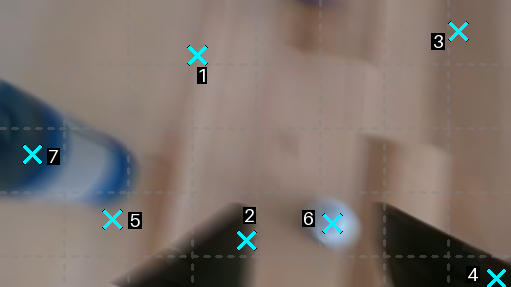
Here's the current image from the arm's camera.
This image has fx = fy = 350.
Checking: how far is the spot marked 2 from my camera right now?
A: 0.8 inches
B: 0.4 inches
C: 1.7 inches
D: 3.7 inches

D

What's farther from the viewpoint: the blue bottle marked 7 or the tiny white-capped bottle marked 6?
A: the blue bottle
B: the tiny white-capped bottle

B

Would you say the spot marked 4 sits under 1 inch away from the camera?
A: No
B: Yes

A

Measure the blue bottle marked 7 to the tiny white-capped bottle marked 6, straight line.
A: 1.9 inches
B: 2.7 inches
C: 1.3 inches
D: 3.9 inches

D

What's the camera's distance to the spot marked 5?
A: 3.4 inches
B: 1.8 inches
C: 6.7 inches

C

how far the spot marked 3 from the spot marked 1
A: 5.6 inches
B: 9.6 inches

A

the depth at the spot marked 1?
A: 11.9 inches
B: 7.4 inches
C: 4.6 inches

B

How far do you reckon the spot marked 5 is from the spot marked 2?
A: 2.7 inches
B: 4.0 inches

B

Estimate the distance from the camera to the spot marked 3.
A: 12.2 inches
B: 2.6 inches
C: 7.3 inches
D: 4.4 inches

C

